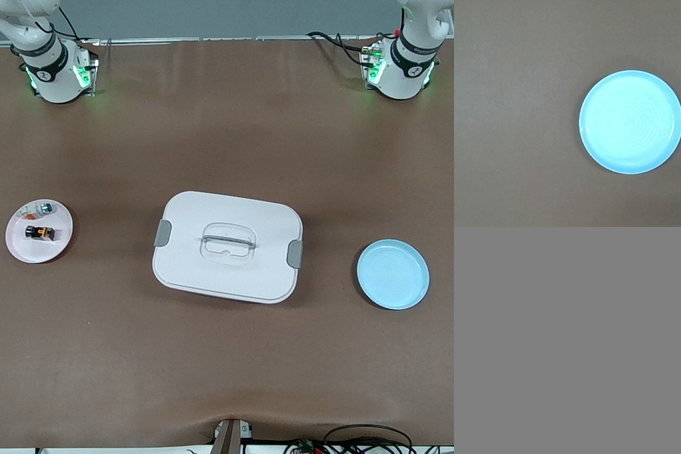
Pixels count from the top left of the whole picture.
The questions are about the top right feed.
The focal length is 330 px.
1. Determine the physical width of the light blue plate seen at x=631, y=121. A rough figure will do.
19 centimeters.
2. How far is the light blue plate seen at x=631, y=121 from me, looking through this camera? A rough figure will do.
60 centimeters.
